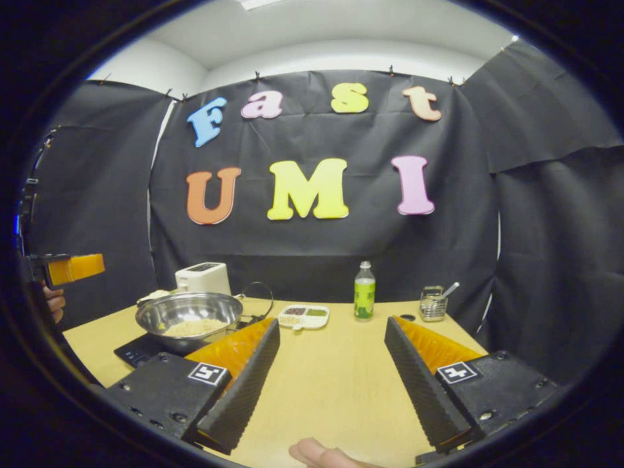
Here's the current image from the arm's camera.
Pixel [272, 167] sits 94.7cm from the camera.
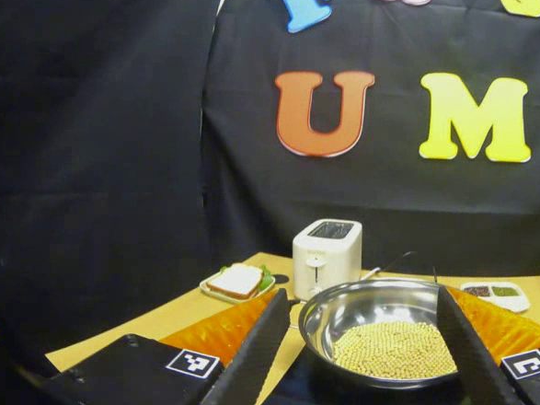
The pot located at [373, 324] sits 41.8cm from the camera.
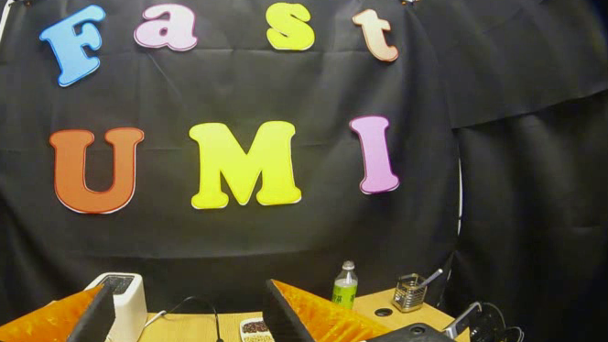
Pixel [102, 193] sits 70.3cm from the camera.
